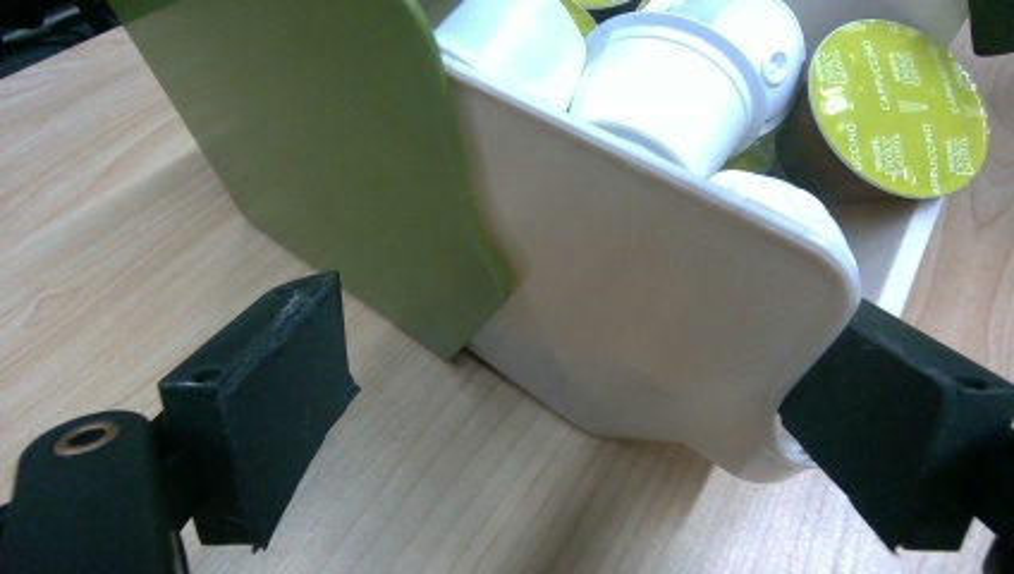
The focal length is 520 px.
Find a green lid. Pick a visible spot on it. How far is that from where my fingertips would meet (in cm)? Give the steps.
Where the fingertips would meet: at (551, 321), depth ≈ 11.4 cm
Green lid: at (900, 113), depth ≈ 12.6 cm
Ahead = object depth - fingertip depth = 12.6 - 11.4 = 1.2 cm
Right of the fingertips ≈ 8.7 cm
Down from the fingertips ≈ -5.0 cm
Total distance = sqrt(ahead^2 + right^2 + down^2) = sqrt(1.2^2 + 8.7^2 + (-5.0)^2) = 10.1 cm
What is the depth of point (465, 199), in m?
0.089
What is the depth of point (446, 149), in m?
0.083
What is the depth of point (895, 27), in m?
0.137
